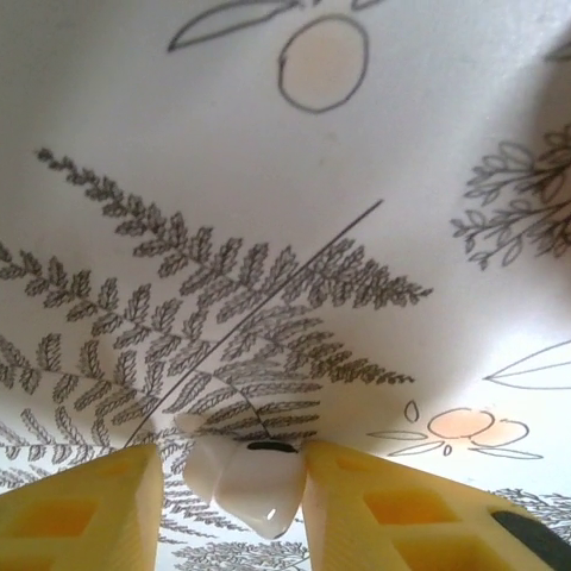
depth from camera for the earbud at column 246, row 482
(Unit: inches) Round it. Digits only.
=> 3
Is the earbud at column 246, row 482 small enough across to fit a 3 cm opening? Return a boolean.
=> true
